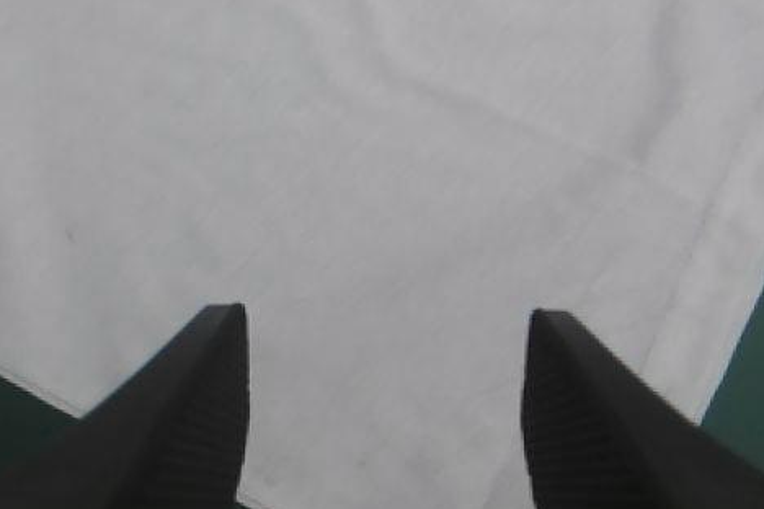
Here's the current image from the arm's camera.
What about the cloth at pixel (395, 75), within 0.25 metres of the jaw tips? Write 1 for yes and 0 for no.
1

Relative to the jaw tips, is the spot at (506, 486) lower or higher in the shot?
lower

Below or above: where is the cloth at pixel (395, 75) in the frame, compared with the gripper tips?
above

